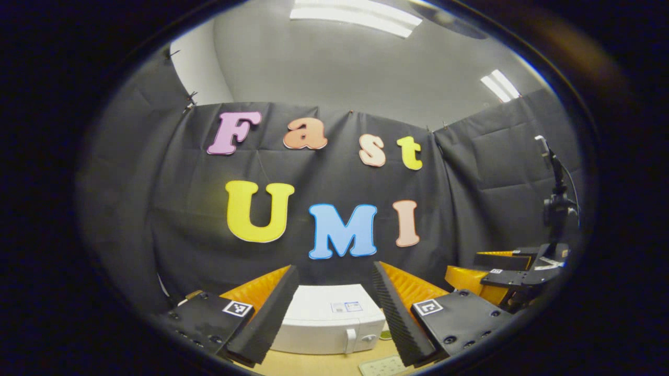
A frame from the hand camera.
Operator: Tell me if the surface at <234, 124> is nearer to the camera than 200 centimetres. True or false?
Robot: True
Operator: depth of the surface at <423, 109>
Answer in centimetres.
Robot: I'd estimate 207.6 centimetres.
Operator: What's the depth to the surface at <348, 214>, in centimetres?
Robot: 86.4 centimetres or so.
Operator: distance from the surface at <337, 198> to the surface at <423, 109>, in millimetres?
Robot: Approximately 2387 millimetres.
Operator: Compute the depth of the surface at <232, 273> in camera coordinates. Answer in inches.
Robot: Estimated at 23.7 inches.
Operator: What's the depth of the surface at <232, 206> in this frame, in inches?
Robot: Around 27.9 inches.
